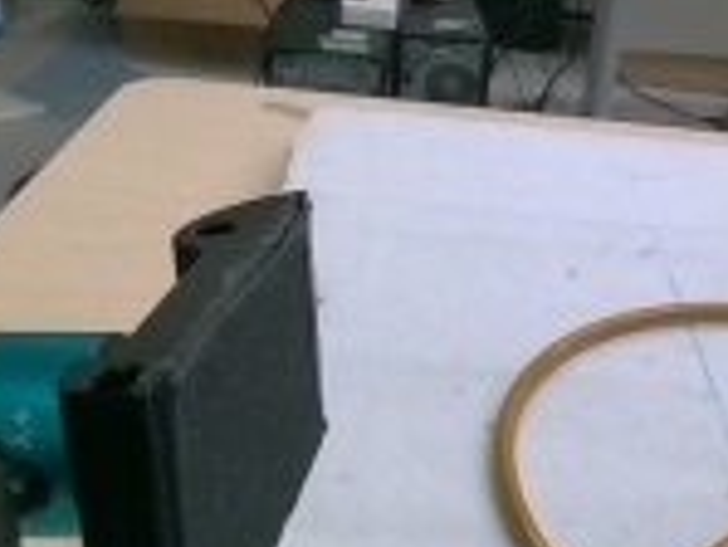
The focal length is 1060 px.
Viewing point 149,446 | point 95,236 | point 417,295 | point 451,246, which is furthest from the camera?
point 95,236

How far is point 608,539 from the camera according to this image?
230 mm

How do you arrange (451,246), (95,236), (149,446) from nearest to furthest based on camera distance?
1. (149,446)
2. (451,246)
3. (95,236)

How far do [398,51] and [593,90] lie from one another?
18.04 inches

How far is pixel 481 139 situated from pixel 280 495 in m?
0.36

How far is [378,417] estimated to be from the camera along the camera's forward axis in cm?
27.1

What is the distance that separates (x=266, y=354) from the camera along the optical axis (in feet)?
0.31

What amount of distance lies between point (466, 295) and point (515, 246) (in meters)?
0.04

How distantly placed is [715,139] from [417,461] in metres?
0.28

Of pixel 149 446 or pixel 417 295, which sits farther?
pixel 417 295

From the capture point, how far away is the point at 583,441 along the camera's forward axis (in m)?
0.26

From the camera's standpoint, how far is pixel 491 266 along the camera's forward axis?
0.35m

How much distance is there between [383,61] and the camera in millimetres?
1575

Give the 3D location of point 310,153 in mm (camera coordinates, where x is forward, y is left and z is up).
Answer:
(424, 19, 47)

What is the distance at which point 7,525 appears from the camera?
0.07m

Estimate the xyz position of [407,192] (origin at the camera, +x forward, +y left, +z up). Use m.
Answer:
(0.397, -0.018, 0.030)

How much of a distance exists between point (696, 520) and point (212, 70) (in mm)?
2491

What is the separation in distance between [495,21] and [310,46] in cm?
134.2

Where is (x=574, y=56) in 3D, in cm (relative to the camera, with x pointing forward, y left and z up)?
(276.4, -56.3, 58.0)

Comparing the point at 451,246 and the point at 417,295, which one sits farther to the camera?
the point at 451,246

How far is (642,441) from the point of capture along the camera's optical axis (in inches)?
10.31

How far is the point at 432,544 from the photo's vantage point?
23.0cm

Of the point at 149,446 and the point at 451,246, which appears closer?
the point at 149,446
